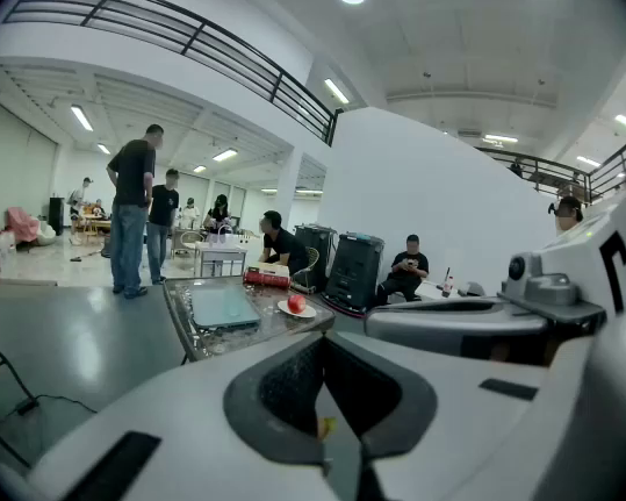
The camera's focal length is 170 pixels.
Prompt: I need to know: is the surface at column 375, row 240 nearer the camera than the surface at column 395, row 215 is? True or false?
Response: true

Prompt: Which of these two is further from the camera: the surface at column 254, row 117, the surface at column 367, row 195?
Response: the surface at column 367, row 195

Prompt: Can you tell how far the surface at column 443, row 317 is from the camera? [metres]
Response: about 0.08 m

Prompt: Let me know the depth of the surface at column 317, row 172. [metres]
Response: about 4.61 m

